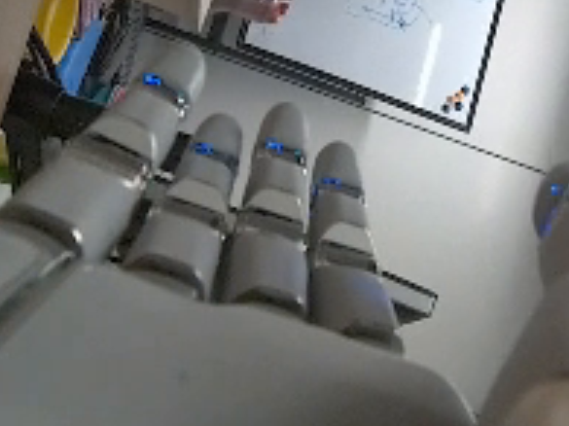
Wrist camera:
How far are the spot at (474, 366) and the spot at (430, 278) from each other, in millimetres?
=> Straight line: 356 millimetres.
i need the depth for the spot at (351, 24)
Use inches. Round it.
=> 78 inches.
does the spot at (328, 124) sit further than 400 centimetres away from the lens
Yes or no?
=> no
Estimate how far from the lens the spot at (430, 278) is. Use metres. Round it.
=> 2.36 metres or so.
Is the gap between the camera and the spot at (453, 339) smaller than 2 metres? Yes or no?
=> no
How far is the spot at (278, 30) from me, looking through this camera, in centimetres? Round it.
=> I'd estimate 195 centimetres.
